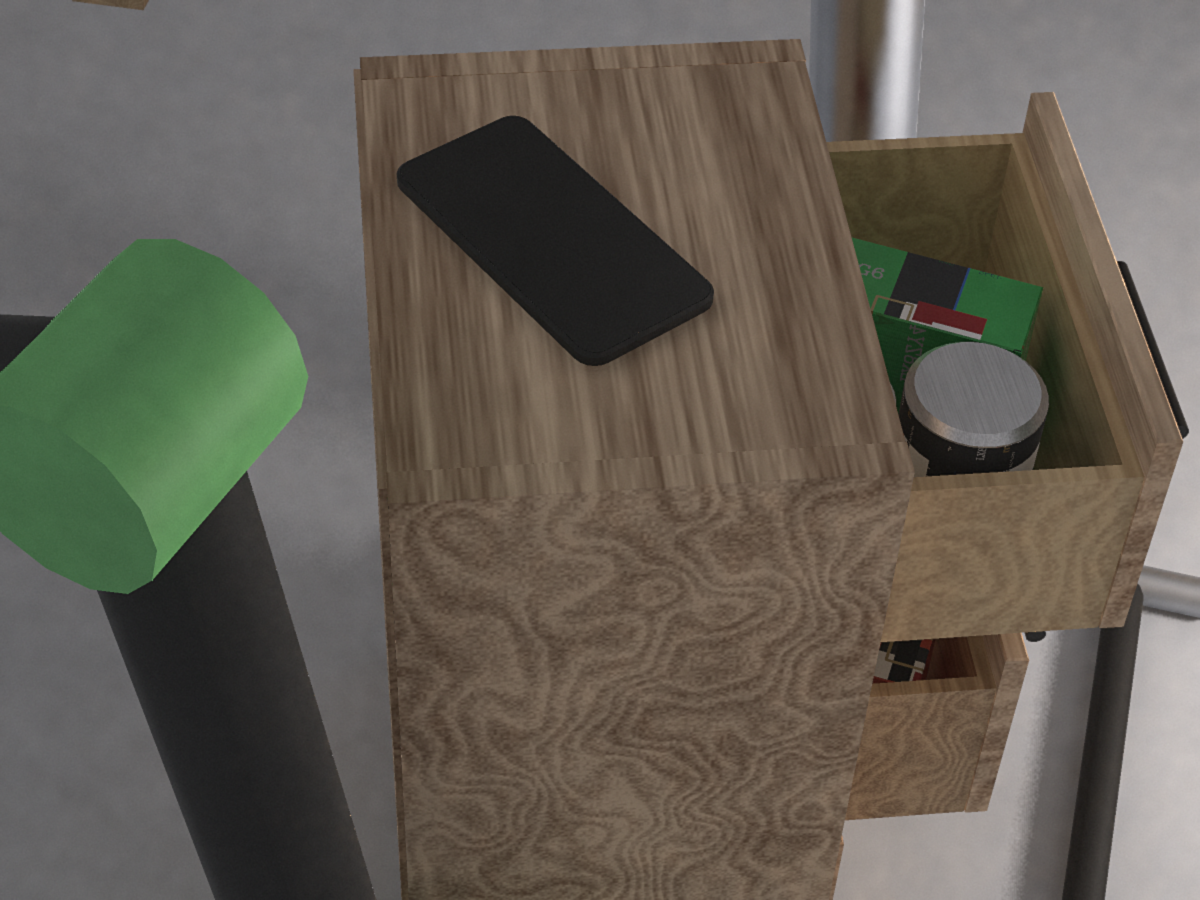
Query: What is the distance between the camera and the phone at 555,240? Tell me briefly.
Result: About 1.067m.
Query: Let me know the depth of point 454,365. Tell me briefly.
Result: Looks like 1.023m.
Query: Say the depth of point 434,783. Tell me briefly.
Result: 1.124m, roughly.
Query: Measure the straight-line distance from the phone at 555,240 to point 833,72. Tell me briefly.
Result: approx 0.314m
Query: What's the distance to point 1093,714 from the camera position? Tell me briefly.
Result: Estimated at 1.480m.
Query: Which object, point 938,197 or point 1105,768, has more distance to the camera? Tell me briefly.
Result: Point 1105,768.
